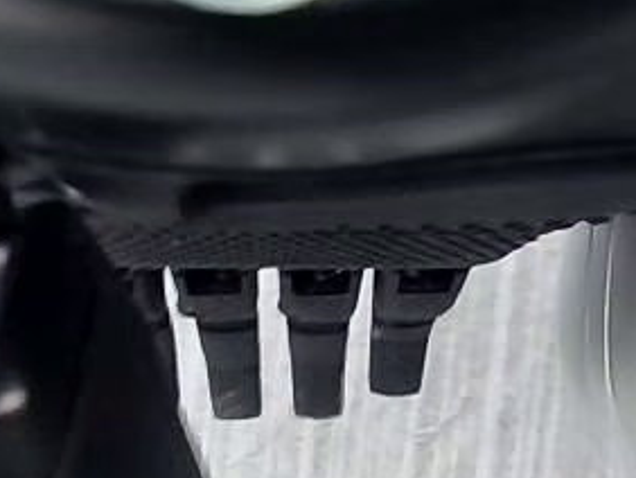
Let me know the depth of the spot at (497,12). Answer: about 2.2 inches
Depth to the spot at (285,34), please. Answer: about 2.1 inches
how far away is the spot at (540,109) from the camera in this shot Answer: about 2.5 inches
i need the depth for the spot at (431,34) Answer: about 2.2 inches
